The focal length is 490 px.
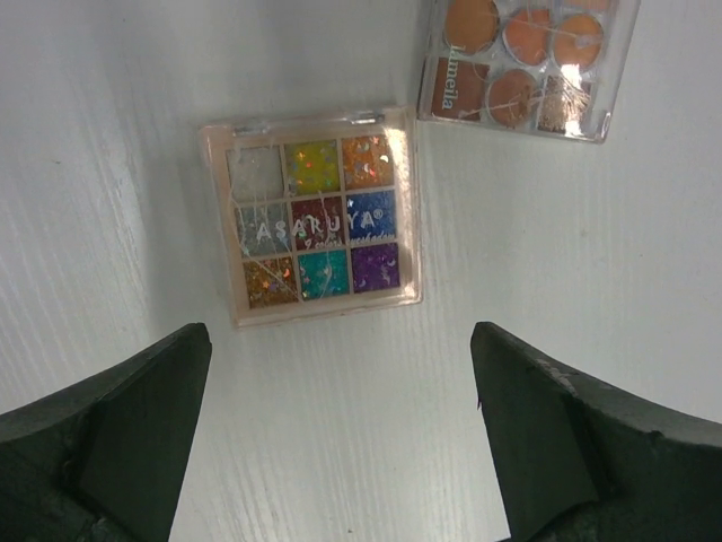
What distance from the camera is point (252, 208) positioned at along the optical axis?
0.167 metres

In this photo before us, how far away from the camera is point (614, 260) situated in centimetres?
20.9

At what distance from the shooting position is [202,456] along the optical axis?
19.4cm

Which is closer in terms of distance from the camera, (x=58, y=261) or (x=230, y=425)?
(x=58, y=261)

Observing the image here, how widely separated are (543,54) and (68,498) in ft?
0.615

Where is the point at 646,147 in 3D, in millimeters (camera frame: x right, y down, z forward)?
(114, -49, 197)

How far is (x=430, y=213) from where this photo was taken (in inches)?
7.27

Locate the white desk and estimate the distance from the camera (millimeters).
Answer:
(18, 169), 150 millimeters

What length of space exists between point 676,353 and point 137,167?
0.805ft

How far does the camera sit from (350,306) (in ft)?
0.609

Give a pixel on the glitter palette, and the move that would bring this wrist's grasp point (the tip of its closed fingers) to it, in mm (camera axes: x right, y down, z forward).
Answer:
(320, 216), offset (-8, -38, 23)

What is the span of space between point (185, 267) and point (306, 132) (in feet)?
0.207

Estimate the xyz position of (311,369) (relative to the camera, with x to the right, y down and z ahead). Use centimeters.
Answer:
(-2.0, 3.9, 19.3)

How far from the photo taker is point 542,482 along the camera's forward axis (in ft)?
0.322

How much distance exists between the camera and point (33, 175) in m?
0.151

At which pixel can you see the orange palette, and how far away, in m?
(527, 58), 0.174 m

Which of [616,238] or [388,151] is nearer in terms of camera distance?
[388,151]

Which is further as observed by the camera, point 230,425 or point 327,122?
point 230,425

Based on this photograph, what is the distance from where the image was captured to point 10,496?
59 mm

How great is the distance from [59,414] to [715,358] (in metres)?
0.274
